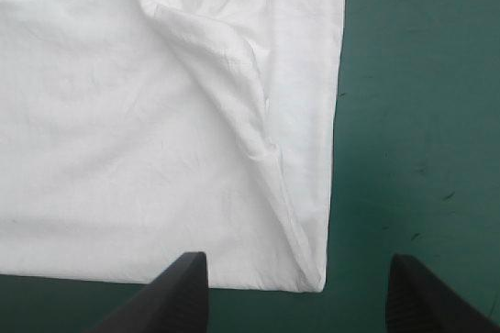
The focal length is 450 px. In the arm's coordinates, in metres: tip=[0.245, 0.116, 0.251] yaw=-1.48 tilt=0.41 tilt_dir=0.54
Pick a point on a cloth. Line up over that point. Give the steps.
Cloth: pixel (168, 94)
Going straight down, the gripper lands at: (342, 218)
Gap right in the image ≈ -0.115 m
Gap up in the image ≈ 0.079 m
Image right, in the arm's axes = (cos(yaw), sin(yaw)) = (cos(-1.48), sin(-1.48)) = (0.091, -0.996)
Image up, in the arm's axes = (-sin(yaw), cos(yaw)) = (0.996, 0.091)
Move = gap right · image right + gap up · image up = -0.115 · (0.091, -0.996) + 0.079 · (0.996, 0.091) = (0.068, 0.122) m
Target = tip + move = (0.245, 0.116) + (0.068, 0.122) = (0.313, 0.238) m
Length of the move = √(0.068² + 0.122²) = 0.140 m
Lined up before moving (within 0.02 m)? 0.140 ≥ 0.02, so no
